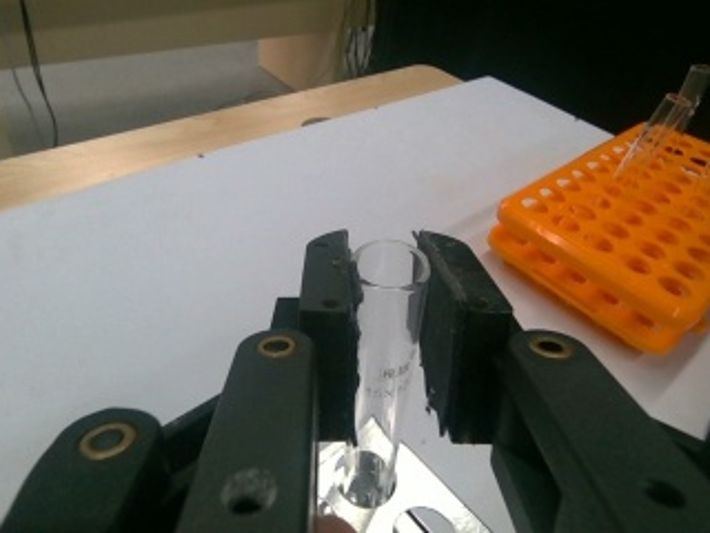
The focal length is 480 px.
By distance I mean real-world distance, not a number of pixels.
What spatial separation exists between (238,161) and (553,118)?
0.350m

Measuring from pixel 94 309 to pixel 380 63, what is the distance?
138.1 centimetres

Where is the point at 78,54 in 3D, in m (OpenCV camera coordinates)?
(-0.781, -0.599, 1.317)

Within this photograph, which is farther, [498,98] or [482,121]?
[498,98]

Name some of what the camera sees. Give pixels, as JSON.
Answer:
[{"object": "clear glass test tube", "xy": [387, 334]}, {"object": "silver perforated metal rack", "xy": [398, 503]}]

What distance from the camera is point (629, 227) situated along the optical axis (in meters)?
0.308

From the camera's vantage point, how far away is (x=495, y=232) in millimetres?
329

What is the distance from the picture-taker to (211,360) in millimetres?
251

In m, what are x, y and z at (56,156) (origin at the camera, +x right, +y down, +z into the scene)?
(-0.257, -0.095, 0.401)

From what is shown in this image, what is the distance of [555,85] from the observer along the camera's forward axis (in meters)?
1.163

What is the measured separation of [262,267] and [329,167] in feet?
0.441

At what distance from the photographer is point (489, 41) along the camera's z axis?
1278 millimetres

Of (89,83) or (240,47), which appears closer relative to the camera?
(89,83)

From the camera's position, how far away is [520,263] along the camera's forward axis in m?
0.317

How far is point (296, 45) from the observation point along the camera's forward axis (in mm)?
1940

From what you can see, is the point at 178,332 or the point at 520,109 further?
the point at 520,109

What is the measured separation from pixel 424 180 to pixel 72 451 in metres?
0.377

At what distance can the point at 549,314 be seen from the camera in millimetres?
311
